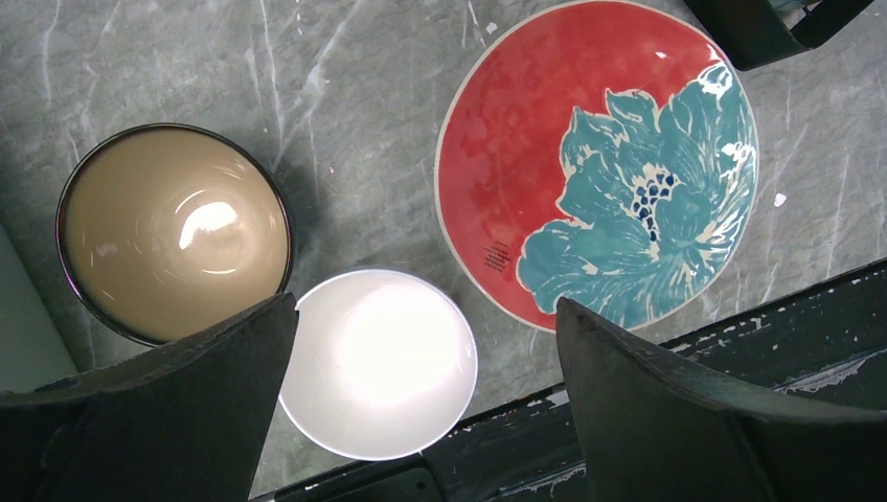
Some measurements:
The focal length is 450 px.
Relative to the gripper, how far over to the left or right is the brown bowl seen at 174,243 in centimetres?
16.6 cm left
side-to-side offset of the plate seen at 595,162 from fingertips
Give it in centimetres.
10.8 cm right
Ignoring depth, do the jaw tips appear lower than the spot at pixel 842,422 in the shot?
no
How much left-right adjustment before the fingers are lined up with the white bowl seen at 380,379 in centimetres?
3.7 cm left
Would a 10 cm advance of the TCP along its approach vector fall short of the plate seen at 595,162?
yes
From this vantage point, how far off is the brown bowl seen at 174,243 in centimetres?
28.7 cm
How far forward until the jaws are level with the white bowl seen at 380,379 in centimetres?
4.7 cm
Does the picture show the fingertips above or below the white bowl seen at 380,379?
above
